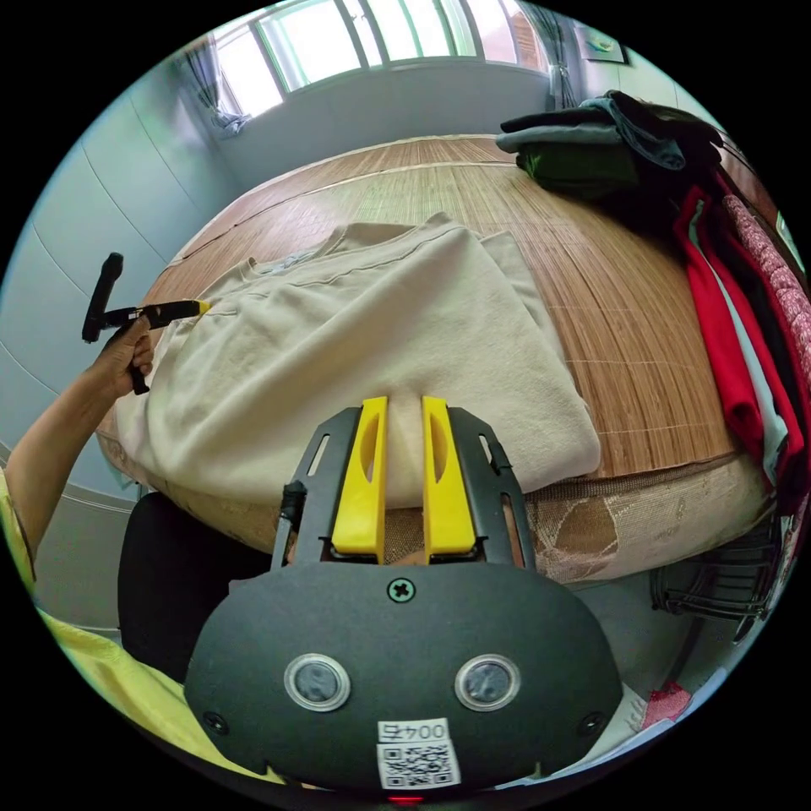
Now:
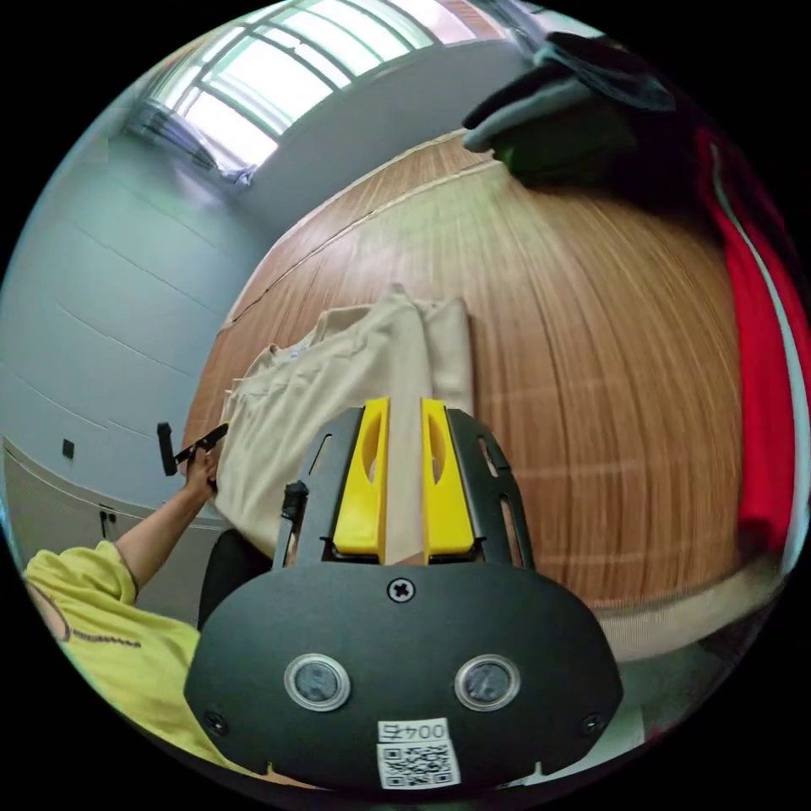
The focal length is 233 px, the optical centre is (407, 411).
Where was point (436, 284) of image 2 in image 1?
[472, 226]
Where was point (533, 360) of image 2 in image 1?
[575, 288]
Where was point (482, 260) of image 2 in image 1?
[514, 221]
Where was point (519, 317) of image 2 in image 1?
[556, 261]
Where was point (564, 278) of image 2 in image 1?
[584, 248]
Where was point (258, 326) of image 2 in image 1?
[222, 254]
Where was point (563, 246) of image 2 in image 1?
[578, 230]
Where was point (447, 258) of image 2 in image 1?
[478, 212]
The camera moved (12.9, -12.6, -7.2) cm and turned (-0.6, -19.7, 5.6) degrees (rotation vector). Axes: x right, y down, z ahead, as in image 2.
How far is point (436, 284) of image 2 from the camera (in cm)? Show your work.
In image 1: (472, 226)
Lens distortion: too large to triangulate
Depth ≈ 32.4 cm
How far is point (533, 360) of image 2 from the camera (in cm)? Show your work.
In image 1: (575, 288)
Lens distortion: too large to triangulate
Depth ≈ 21.1 cm
